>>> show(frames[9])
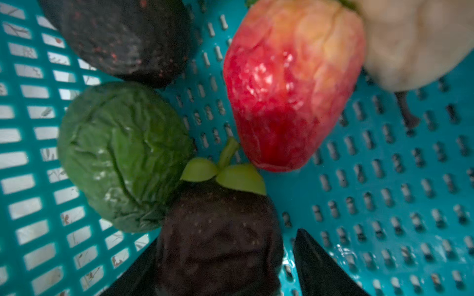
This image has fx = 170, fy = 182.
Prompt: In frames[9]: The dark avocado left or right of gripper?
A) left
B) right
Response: A

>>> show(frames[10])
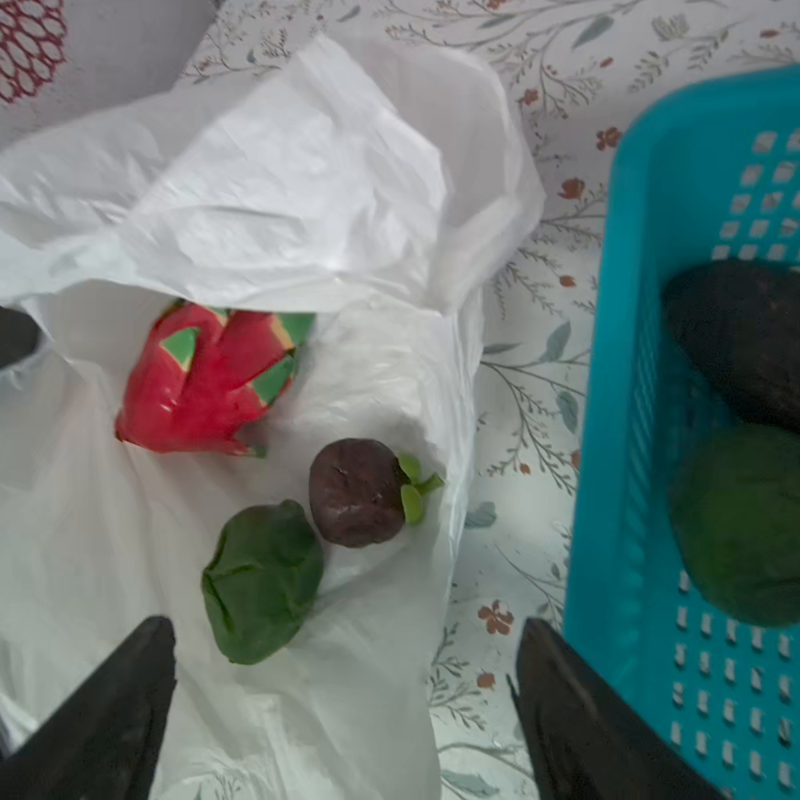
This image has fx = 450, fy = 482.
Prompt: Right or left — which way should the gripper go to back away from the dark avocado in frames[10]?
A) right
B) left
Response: B

